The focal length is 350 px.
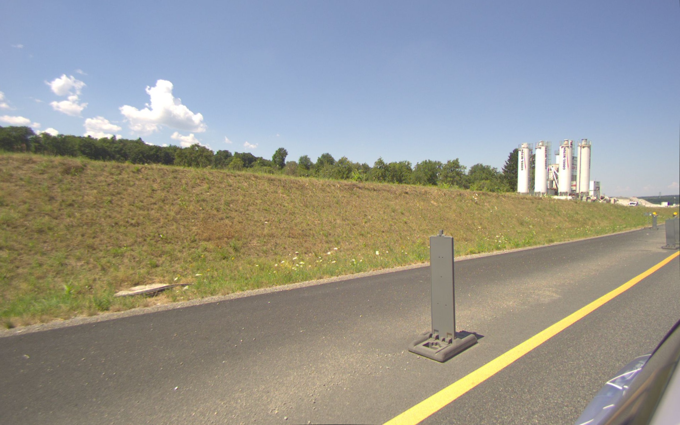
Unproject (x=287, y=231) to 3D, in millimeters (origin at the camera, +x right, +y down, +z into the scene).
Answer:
(-1691, 758, 12240)

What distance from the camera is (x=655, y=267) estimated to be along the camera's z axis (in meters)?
9.17

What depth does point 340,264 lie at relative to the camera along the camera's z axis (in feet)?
35.3

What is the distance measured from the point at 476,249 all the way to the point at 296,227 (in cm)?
717

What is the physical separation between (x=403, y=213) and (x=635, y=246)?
9.67 meters

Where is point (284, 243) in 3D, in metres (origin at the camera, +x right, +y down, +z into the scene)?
(-1.67, 1.11, 11.50)

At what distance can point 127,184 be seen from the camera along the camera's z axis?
1089cm

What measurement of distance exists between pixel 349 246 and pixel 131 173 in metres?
7.65

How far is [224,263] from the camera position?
9.42m

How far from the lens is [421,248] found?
1461 cm

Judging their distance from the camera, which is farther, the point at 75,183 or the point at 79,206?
the point at 75,183

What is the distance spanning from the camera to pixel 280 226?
12.3 meters

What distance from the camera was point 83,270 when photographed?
25.6ft

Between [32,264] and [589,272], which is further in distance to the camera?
[589,272]

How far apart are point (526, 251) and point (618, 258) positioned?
106 inches

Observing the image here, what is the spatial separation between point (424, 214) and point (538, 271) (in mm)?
9876

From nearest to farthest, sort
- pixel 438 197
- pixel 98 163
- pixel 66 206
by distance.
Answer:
pixel 66 206 → pixel 98 163 → pixel 438 197

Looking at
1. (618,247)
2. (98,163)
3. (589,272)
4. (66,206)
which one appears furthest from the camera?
(618,247)

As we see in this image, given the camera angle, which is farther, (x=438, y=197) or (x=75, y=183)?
(x=438, y=197)

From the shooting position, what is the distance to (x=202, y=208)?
37.3ft

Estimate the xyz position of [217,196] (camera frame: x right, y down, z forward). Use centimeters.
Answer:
(-411, -41, 1221)

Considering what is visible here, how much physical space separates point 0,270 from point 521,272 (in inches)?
449

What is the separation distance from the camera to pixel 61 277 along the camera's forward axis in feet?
24.1
